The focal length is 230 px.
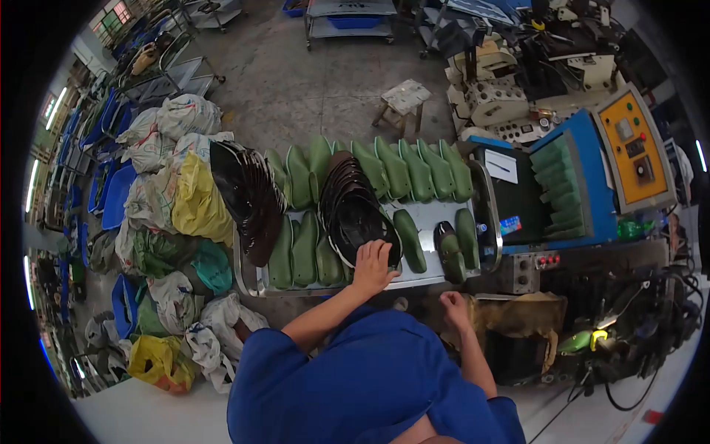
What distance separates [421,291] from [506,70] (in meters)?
1.768

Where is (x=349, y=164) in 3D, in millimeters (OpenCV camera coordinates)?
(-63, -176, 657)

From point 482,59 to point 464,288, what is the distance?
156.9cm

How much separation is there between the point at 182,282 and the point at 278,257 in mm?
1298

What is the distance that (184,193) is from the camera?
0.885 m

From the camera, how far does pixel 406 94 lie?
4.436 ft

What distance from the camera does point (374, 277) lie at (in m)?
0.594

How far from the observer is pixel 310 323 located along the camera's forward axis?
0.514 metres

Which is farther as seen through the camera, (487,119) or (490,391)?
(487,119)

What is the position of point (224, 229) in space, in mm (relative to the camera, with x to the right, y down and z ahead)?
(-979, 35, 1299)

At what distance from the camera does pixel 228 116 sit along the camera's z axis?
1666mm

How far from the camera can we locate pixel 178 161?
121.4cm

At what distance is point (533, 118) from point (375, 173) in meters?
1.222

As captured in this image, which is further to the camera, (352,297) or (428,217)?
(428,217)

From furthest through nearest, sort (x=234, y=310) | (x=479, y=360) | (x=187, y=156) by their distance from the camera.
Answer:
(x=234, y=310) > (x=187, y=156) > (x=479, y=360)

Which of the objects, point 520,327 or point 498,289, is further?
point 498,289

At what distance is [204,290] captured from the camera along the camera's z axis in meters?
1.263

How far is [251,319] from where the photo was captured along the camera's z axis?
121.4 cm

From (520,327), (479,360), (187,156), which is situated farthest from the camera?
(187,156)

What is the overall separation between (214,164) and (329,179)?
368 mm

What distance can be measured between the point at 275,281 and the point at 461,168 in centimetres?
77.2

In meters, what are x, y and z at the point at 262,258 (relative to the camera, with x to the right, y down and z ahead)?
(-0.341, 0.106, 0.654)

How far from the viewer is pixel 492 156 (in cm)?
104.9
